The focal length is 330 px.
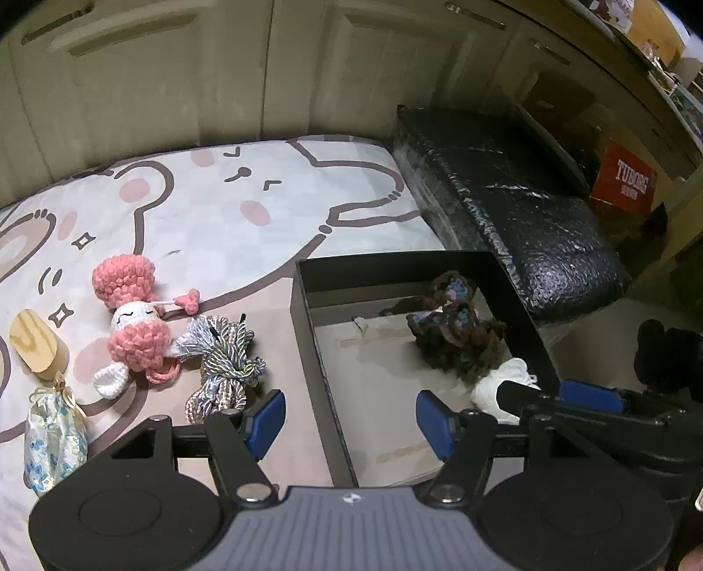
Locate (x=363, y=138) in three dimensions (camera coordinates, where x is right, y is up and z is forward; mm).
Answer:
(19, 286, 456)

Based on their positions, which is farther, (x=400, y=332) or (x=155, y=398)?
(x=400, y=332)

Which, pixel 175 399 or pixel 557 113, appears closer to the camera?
pixel 175 399

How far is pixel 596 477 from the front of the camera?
5.4cm

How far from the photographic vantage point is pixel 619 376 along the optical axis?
589 mm

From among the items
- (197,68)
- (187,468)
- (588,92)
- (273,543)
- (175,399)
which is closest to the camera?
(273,543)

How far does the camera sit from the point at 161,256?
0.294m

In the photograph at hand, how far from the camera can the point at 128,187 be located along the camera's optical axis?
0.326 meters

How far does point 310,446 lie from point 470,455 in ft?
0.615

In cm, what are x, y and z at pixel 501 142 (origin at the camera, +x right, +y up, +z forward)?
(22.1, 26.4, 39.3)

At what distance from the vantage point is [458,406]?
0.922ft

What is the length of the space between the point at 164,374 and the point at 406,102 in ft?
1.584

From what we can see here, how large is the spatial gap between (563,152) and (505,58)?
0.192 m

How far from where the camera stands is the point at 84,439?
0.183 m

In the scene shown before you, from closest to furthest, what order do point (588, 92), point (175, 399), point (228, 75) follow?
point (175, 399), point (228, 75), point (588, 92)

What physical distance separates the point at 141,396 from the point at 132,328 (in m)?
0.062

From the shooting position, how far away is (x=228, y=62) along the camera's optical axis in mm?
290

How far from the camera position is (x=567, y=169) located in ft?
1.218

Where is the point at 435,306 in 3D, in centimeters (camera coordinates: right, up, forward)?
(7.5, 1.3, 28.4)

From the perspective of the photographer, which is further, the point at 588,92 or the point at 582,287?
the point at 588,92

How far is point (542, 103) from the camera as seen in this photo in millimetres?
429

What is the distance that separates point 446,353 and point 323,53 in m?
0.393

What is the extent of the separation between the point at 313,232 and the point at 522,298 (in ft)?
0.749
